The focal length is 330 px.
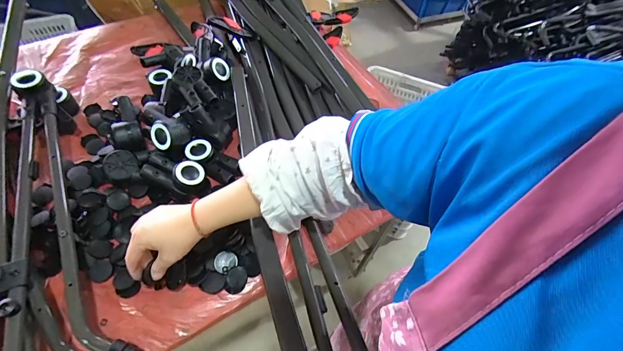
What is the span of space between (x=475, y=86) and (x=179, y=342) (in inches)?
20.00

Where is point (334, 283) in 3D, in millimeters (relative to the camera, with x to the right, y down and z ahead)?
(31, 145, 446)

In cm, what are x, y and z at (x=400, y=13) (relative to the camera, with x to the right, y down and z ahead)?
(69.6, -126.0, 259.6)

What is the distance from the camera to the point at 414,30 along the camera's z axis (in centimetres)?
260.1

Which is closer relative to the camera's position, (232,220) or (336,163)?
(336,163)

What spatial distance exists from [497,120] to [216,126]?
0.53m

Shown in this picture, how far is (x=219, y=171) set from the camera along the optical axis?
62.2 centimetres

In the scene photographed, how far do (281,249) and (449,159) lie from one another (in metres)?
0.39

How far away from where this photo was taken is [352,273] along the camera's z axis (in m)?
1.44

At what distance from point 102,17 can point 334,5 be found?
850mm

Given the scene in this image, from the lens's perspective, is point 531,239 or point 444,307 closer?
point 531,239

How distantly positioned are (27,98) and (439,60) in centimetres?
221.9

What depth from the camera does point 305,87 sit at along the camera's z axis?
2.411 feet

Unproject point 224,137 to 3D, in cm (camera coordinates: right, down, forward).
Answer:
(-17.4, -7.5, 66.4)

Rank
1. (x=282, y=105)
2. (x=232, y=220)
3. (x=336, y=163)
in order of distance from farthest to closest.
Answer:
1. (x=282, y=105)
2. (x=232, y=220)
3. (x=336, y=163)

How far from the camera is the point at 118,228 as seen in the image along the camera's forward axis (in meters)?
0.54

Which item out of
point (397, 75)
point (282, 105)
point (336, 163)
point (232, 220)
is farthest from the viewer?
point (397, 75)

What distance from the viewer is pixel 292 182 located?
15.48 inches

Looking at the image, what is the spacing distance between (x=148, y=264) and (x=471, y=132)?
17.51 inches

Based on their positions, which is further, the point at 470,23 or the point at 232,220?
the point at 470,23

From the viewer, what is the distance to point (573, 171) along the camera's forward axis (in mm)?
178

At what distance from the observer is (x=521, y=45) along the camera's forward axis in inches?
64.35

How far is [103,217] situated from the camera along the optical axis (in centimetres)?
57.1
